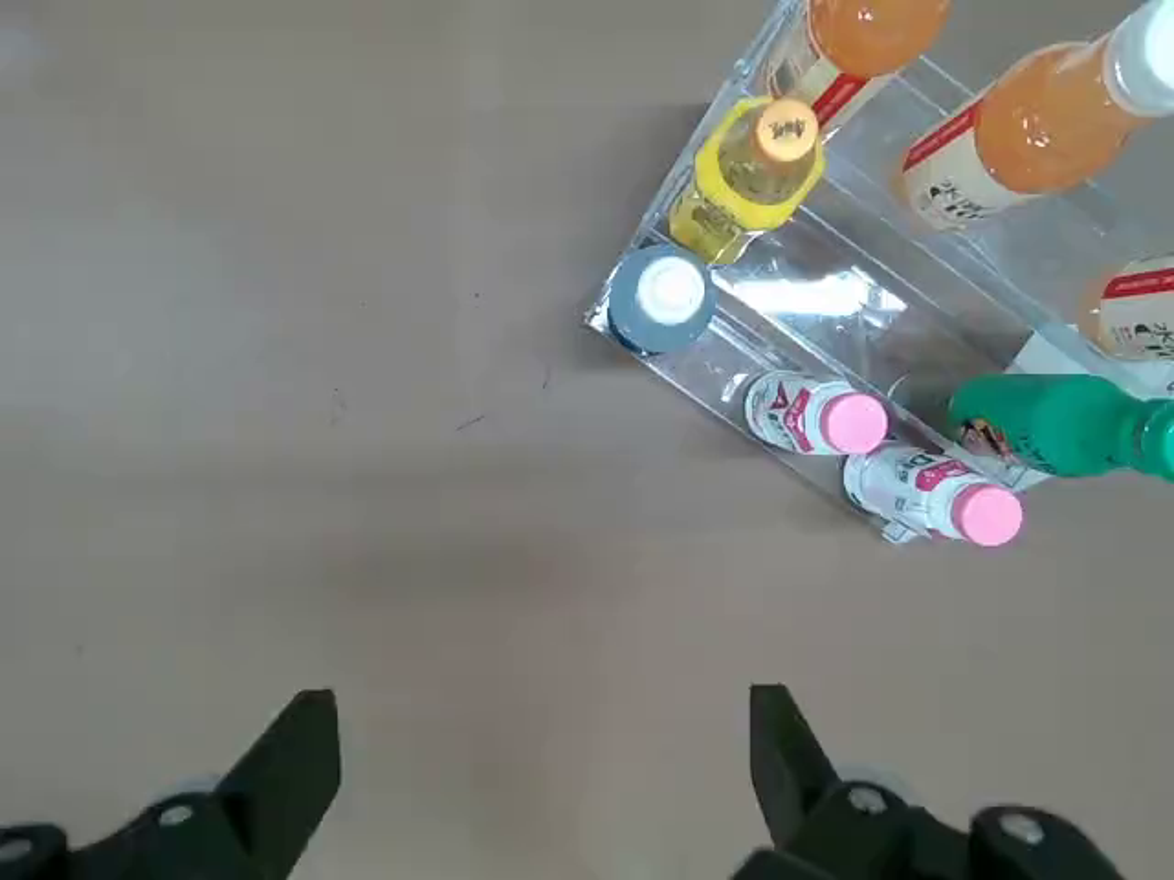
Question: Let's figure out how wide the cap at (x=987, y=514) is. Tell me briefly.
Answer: Maybe 1.7 in.

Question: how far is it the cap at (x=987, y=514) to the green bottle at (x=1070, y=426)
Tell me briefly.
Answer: It comes to 2.9 in.

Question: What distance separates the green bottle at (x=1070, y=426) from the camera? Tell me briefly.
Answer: That's 16.6 in.

